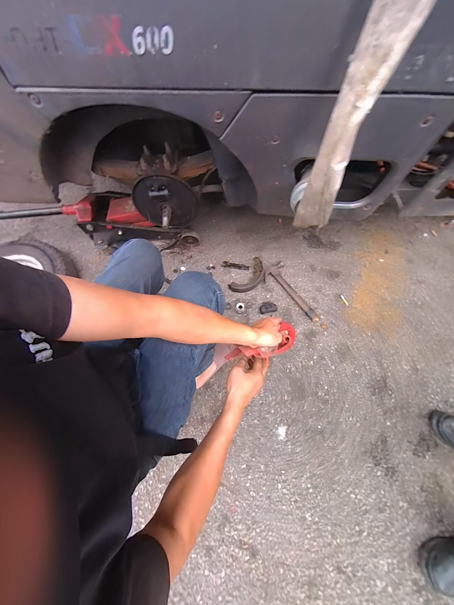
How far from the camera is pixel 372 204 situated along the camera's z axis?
2.081 feet

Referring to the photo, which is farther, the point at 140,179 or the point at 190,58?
the point at 140,179

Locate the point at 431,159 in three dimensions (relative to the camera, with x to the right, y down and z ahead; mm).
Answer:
(668, -469, 650)

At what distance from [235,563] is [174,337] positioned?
2.509 feet

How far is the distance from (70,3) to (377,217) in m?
1.24

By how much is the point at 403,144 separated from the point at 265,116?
337 millimetres

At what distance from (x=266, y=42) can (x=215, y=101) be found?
0.369ft

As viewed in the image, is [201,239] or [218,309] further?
[201,239]

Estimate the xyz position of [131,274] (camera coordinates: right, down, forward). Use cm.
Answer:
(-25.8, -7.5, 53.2)

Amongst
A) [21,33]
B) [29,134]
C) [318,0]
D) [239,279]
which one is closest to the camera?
[318,0]

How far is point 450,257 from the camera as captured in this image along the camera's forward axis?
3.129ft

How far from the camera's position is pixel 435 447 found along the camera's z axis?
2.297 ft

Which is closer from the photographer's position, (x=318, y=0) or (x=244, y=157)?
(x=318, y=0)

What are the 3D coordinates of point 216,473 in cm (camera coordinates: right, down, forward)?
(-1.9, 30.7, 35.6)

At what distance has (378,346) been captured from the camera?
811 millimetres

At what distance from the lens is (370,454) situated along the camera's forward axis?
27.31 inches

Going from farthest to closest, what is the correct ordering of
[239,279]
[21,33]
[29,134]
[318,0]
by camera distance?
[239,279] > [29,134] > [21,33] > [318,0]

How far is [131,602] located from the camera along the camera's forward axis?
0.609 feet

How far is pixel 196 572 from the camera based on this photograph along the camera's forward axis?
0.59 meters

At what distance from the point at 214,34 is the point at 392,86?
33.4cm

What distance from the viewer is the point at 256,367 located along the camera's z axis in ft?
1.52

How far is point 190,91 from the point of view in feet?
1.23

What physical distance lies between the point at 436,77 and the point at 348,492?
42.42 inches
